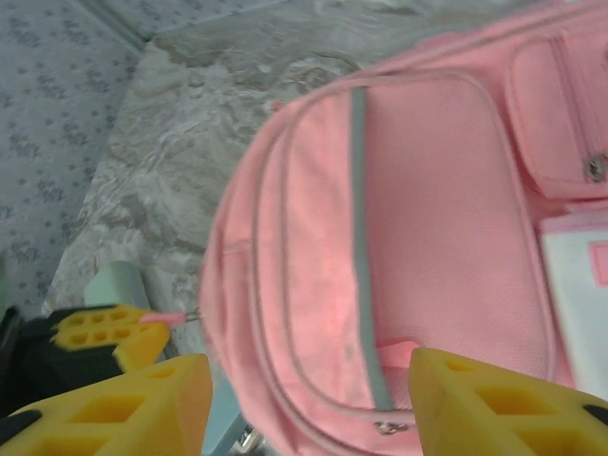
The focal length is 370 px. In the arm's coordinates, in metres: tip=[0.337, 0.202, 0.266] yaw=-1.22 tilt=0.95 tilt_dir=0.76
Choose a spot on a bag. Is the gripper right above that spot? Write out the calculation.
Bag: at (330, 303)
Spot straight below the gripper: (462, 376)
Error right in the image ≈ -0.055 m
Error up in the image ≈ 0.045 m
Image right, in the arm's axes = (cos(yaw), sin(yaw)) = (cos(-1.22), sin(-1.22)) = (0.344, -0.939)
Image up, in the arm's axes = (-sin(yaw), cos(yaw)) = (0.939, 0.344)
Move = error right × image right + error up × image up = -0.055 × (0.344, -0.939) + 0.045 × (0.939, 0.344) = (0.023, 0.067) m
Target = tip + move = (0.337, 0.202) + (0.023, 0.067) = (0.360, 0.269) m
Distance to move = √(0.023² + 0.067²) = 0.071 m
Lined up (within 0.02 m)? 0.071 ≥ 0.02, so no
